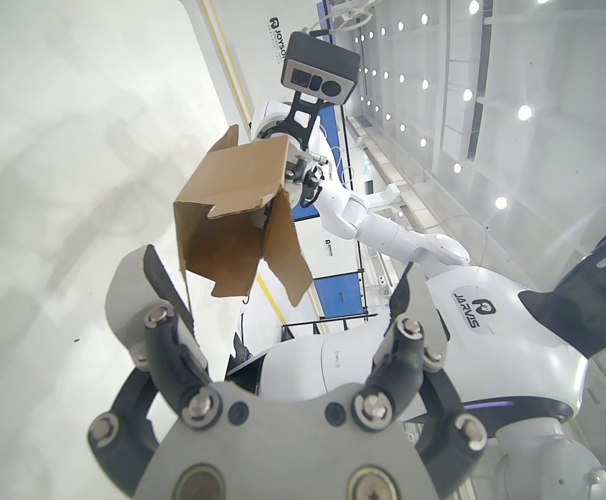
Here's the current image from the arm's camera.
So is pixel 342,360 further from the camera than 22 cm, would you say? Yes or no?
yes
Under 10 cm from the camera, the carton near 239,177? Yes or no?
no
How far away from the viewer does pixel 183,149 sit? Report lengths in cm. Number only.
40.5
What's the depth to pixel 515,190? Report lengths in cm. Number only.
326.2
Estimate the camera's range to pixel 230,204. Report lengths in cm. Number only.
12.7
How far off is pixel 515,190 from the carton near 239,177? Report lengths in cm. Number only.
477.6
